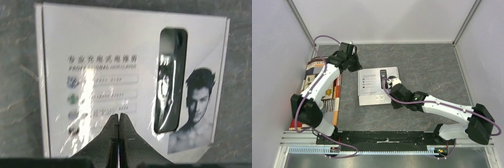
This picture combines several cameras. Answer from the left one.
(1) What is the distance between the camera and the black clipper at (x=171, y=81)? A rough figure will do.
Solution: 31 cm.
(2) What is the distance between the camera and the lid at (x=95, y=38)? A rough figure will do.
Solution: 25 cm.
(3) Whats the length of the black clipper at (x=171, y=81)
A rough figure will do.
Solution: 15 cm.
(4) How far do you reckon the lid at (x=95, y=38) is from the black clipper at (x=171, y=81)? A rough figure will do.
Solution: 12 cm.
